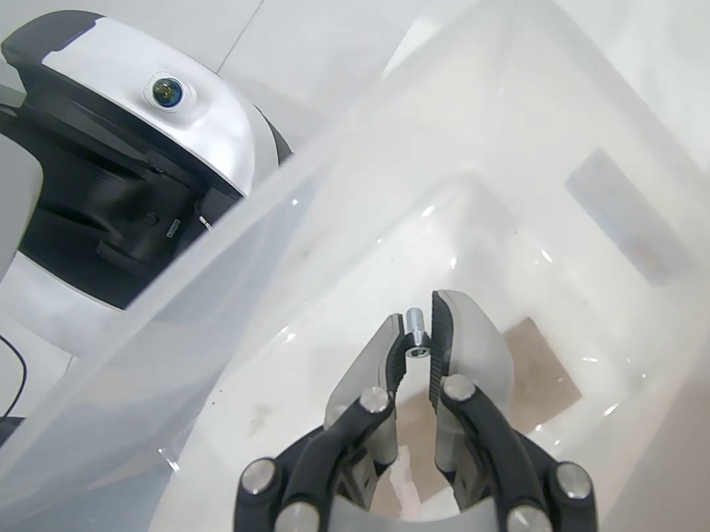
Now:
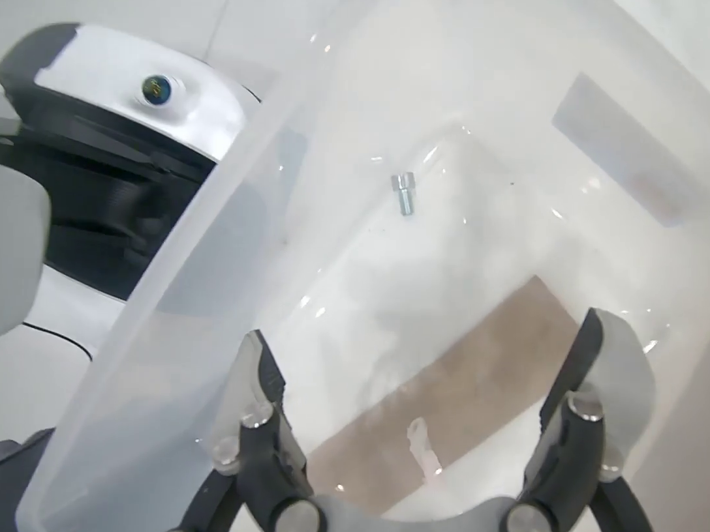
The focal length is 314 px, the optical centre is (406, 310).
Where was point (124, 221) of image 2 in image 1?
[105, 214]
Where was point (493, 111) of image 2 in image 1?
[504, 166]
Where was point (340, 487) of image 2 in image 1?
hidden
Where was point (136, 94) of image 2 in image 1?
[145, 93]
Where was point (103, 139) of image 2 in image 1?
[99, 129]
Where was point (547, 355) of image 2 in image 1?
[533, 394]
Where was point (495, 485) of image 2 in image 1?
hidden
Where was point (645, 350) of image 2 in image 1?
[620, 399]
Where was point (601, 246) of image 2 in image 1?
[589, 297]
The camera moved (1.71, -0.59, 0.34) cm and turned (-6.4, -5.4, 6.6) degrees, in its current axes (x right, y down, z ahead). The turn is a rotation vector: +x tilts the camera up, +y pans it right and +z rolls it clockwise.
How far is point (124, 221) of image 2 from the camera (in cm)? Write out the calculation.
Same point in image 1: (105, 214)
Lens distortion: too large to triangulate
Estimated depth ≈ 57.1 cm
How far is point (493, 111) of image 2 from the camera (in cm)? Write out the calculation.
Same point in image 1: (504, 166)
Lens distortion: small
Without the rotation = (504, 166) rotated by (6.4, 5.4, -6.6) degrees = (524, 102)
Parallax in x = 524 - 493 = 31 px
Pixels from centre = 524 - 406 = 118 px
Depth = (focal length * move right - pixels from centre * move ahead) / parallax = (314 * 1.71 - 118 * 0.34) / 31 = (536.94 - 40.12) / 31 = 496.82 / 31 = 16.0 cm
